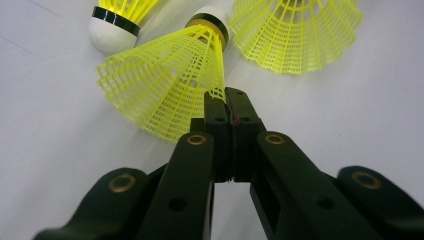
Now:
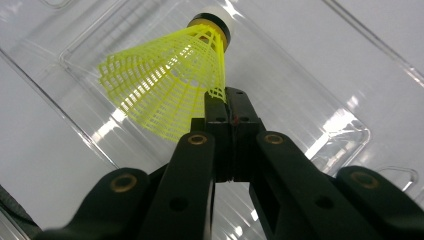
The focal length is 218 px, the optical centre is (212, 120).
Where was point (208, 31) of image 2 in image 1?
moved
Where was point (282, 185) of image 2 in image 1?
on the gripper
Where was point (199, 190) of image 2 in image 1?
on the gripper
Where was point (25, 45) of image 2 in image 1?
out of view
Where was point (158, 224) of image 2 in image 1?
on the gripper
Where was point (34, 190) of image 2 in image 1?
out of view
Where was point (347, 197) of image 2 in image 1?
on the gripper
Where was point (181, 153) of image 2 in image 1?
on the gripper
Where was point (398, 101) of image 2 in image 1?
out of view
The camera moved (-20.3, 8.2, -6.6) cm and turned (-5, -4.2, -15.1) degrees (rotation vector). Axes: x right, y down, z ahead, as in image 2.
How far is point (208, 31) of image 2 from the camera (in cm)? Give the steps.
In image 1: it moved, so can't triangulate
Depth: about 10.8 cm
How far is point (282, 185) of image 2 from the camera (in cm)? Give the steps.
In image 1: it moves with the camera, so can't triangulate
Depth: about 5.9 cm
